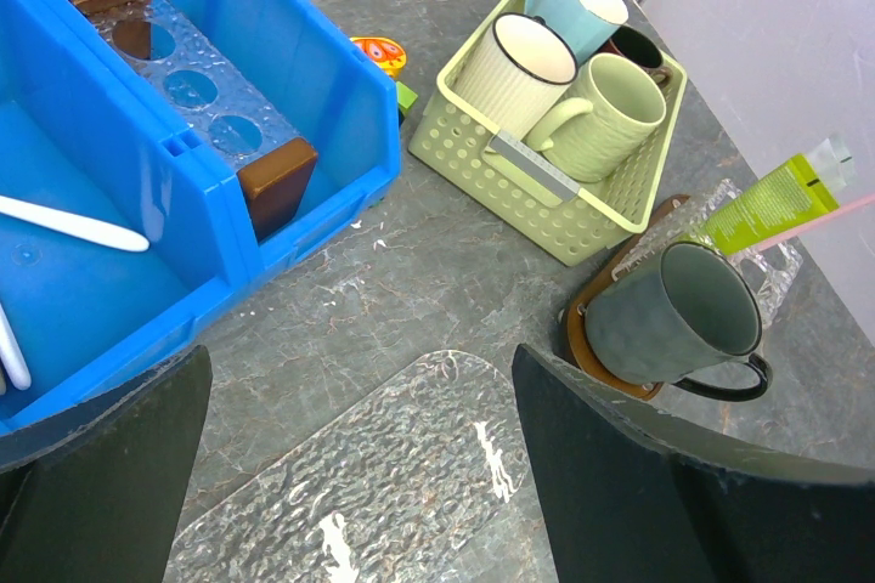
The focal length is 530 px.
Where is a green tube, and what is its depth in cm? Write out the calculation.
Location: (786, 199)
Edge pixels: (750, 187), (781, 231)
Size in the image = sqrt((781 - 750)**2 + (231 - 187)**2) = 54 px
Actual size ~ 3.8 cm
Distance from the camera = focal length * actual size / size in the image = 530 * 3.8 / 54 = 37.3 cm
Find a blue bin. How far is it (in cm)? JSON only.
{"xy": [65, 136], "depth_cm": 34.8}
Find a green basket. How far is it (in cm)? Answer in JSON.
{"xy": [580, 219], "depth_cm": 43.6}
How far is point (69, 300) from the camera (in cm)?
32.4
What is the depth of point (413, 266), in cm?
43.2
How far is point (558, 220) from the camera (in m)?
0.450
